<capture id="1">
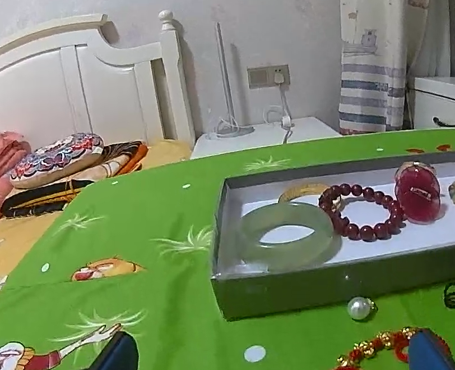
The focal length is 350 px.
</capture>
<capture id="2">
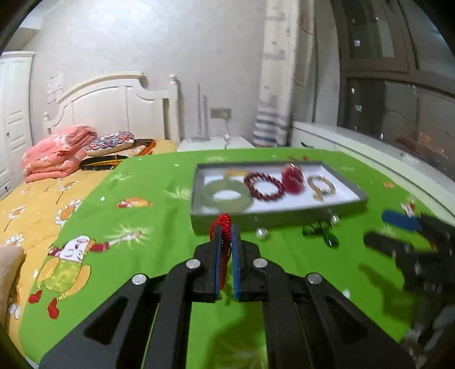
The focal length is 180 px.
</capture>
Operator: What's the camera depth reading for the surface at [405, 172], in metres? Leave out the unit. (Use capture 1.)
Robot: 0.28
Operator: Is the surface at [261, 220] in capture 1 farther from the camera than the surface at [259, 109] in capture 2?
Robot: No
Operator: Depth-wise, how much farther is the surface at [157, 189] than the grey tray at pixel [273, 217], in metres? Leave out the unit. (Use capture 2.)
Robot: 0.10
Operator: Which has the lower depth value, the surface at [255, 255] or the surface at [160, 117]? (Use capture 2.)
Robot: surface at [255, 255]
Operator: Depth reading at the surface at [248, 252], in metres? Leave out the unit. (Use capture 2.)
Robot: 0.08
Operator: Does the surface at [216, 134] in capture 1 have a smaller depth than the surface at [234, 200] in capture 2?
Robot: No
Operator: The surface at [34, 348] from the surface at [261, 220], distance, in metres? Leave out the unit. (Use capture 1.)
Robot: 0.21
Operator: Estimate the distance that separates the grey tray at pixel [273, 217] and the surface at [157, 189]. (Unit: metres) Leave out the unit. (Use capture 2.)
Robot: 0.22
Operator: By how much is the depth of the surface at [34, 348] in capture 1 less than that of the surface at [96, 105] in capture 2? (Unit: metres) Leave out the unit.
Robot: 0.89
